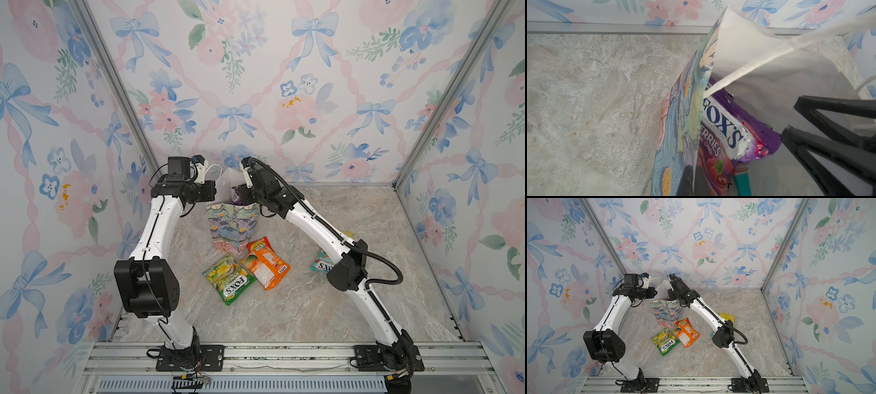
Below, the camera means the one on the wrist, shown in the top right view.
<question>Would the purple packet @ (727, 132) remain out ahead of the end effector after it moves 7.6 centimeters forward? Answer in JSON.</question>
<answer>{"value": false}</answer>
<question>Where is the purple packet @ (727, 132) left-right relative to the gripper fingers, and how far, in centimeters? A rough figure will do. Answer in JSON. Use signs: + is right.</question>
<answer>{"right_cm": 3}</answer>
